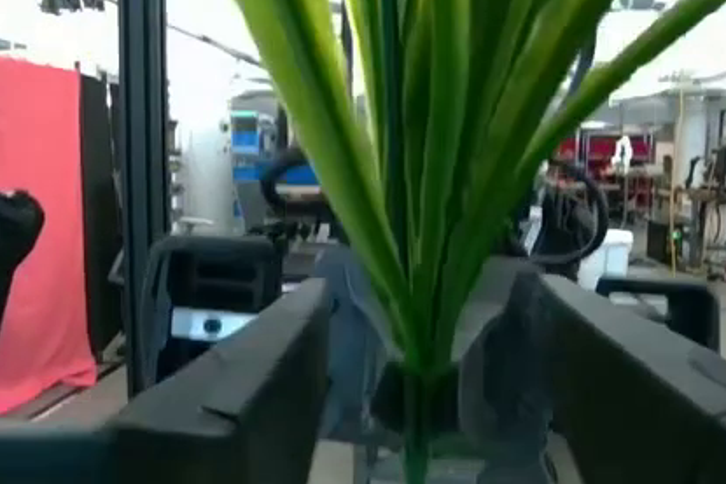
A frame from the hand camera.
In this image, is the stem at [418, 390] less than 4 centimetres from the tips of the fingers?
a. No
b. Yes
b
